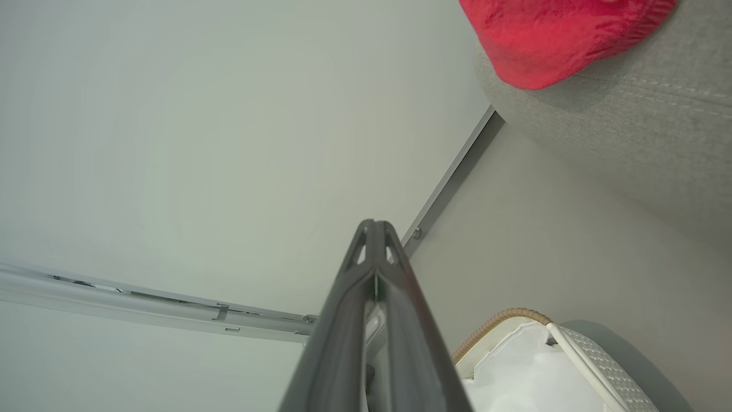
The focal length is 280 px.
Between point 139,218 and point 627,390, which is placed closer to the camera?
point 627,390

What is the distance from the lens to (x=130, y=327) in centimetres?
64.5

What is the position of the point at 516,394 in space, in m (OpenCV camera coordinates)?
(0.233, 0.288, 0.422)

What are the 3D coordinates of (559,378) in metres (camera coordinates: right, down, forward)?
(0.274, 0.241, 0.383)

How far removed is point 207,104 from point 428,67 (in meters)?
0.45

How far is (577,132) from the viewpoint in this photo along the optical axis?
223 mm

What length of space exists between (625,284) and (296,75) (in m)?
0.64

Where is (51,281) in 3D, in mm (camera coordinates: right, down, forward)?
(-763, 181, 649)

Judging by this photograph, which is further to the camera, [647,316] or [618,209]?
[618,209]

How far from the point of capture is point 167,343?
2.116 feet

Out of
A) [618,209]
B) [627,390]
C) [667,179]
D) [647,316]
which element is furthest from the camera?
[618,209]

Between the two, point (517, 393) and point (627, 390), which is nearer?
point (627, 390)

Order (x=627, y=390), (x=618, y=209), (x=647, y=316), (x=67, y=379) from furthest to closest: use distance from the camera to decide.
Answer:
1. (x=67, y=379)
2. (x=618, y=209)
3. (x=647, y=316)
4. (x=627, y=390)

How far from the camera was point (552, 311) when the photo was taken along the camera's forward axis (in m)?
0.46

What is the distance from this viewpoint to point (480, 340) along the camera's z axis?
0.42 meters

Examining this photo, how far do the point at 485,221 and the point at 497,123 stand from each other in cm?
26.2

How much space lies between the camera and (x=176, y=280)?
2.474 feet

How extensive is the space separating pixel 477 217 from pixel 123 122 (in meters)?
0.78

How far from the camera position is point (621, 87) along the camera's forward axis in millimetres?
164

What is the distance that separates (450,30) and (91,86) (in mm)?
682

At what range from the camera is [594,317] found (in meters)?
0.41

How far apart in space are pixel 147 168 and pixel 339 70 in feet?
1.48

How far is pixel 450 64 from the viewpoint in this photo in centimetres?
58.2
